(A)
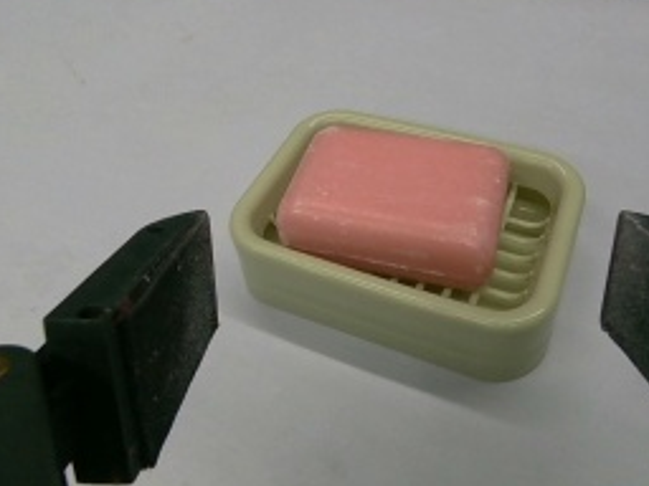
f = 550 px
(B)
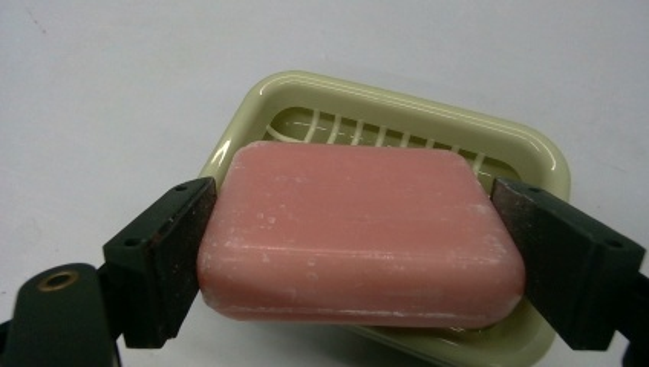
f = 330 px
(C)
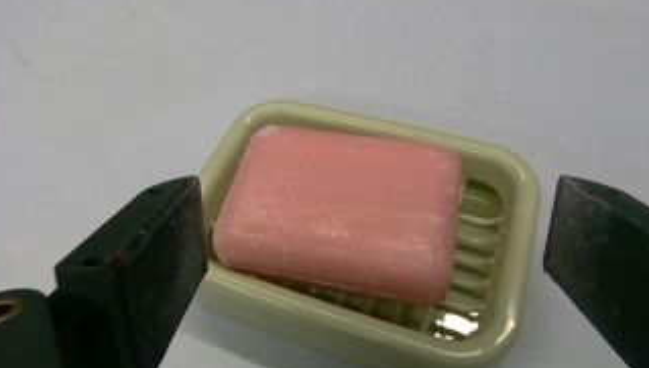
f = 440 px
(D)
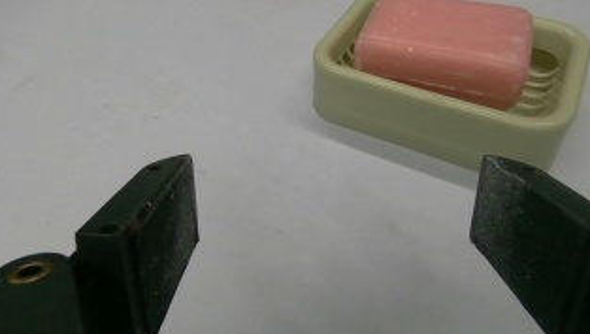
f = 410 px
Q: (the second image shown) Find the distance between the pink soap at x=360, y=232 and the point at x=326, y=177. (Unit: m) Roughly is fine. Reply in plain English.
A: approx 0.02 meters
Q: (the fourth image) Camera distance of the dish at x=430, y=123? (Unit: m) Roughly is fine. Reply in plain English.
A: 0.18 meters from the camera.
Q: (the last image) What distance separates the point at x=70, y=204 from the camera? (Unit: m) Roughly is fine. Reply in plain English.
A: Looks like 0.20 meters.
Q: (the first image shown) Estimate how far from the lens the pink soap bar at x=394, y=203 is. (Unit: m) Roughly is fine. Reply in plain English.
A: Looks like 0.19 meters.
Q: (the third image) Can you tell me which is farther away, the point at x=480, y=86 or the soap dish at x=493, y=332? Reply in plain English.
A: The farther one is the point at x=480, y=86.
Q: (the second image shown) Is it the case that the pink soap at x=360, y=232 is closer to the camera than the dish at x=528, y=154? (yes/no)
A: yes
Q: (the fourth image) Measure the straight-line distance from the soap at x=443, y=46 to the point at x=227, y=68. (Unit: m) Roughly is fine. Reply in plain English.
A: Roughly 0.13 meters.
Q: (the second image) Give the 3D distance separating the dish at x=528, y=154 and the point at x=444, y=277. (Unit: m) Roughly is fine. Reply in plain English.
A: Around 0.08 meters.
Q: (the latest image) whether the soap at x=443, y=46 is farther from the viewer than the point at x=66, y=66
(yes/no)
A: no
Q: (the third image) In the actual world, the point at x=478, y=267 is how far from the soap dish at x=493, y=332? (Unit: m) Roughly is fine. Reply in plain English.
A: It comes to 0.03 meters.
